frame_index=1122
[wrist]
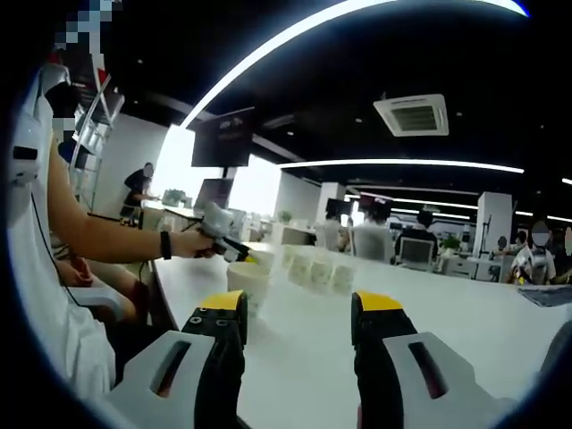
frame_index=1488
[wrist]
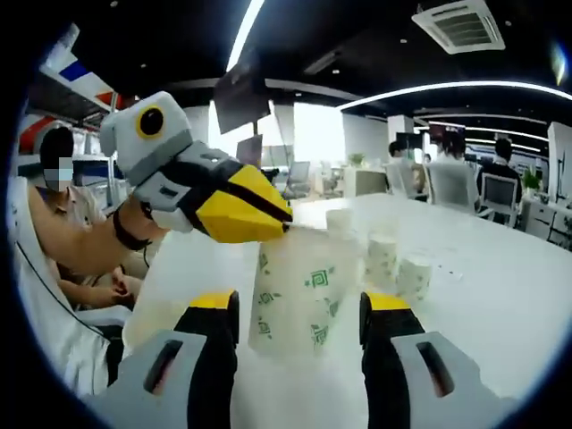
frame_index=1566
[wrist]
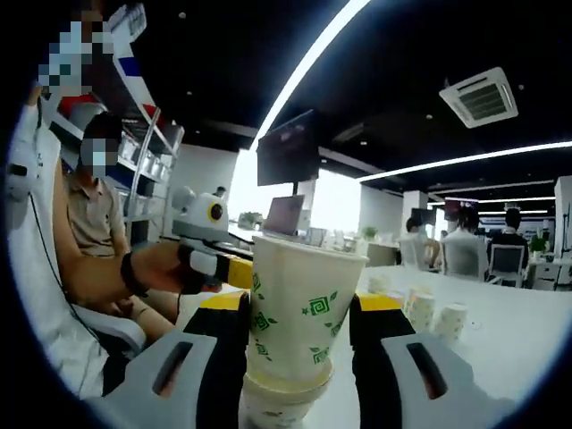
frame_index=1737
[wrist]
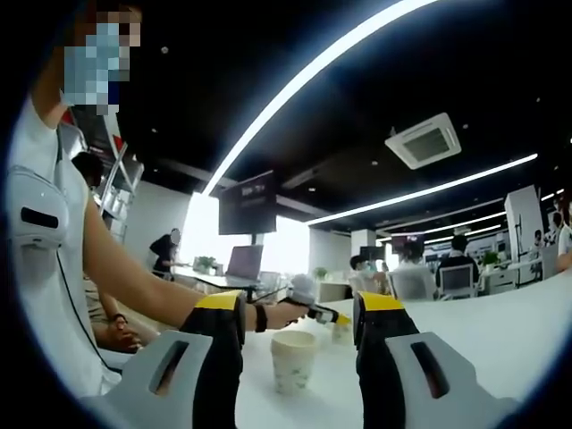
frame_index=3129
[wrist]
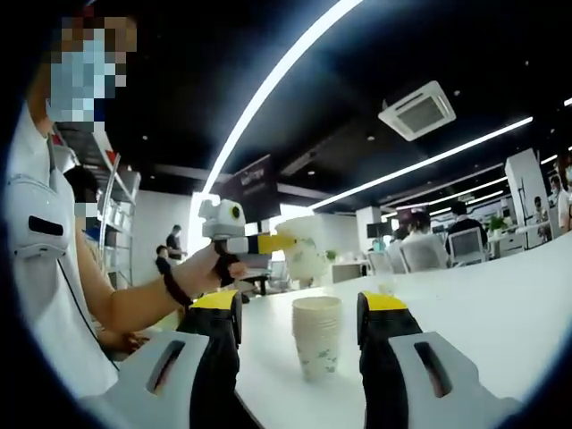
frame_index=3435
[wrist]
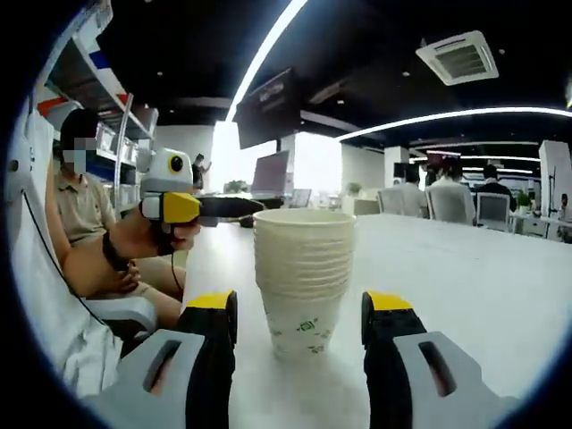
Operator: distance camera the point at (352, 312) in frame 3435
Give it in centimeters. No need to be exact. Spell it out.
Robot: Twenty-two centimetres
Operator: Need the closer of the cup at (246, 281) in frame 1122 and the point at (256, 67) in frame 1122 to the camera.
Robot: The cup at (246, 281) in frame 1122
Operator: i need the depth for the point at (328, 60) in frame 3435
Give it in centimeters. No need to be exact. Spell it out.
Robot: Two hundred forty-two centimetres
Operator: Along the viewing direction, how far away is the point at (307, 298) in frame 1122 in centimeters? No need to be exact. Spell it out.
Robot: Forty-three centimetres
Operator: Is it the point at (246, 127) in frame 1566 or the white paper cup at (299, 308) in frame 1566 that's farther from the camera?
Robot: The point at (246, 127) in frame 1566
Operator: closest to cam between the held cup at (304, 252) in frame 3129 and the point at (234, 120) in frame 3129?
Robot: The held cup at (304, 252) in frame 3129
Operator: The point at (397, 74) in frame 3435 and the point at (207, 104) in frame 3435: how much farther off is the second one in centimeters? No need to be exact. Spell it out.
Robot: One hundred twelve centimetres
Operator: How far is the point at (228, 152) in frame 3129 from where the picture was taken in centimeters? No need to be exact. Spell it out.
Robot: Two hundred ninety-eight centimetres
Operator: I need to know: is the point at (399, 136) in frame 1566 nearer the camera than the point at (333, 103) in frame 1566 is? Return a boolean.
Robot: False
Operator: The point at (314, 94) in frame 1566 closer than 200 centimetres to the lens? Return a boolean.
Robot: False
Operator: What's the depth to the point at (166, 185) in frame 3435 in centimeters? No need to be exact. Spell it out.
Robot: Twenty-one centimetres
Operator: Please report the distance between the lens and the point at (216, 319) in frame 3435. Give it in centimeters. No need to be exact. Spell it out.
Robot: Seven centimetres
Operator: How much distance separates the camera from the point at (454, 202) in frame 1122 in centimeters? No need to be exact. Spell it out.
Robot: Four hundred forty-three centimetres
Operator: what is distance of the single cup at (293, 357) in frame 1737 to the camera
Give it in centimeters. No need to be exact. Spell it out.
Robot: Twenty-one centimetres
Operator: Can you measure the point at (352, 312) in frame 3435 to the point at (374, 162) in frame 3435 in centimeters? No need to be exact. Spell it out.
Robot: Seven hundred twenty centimetres
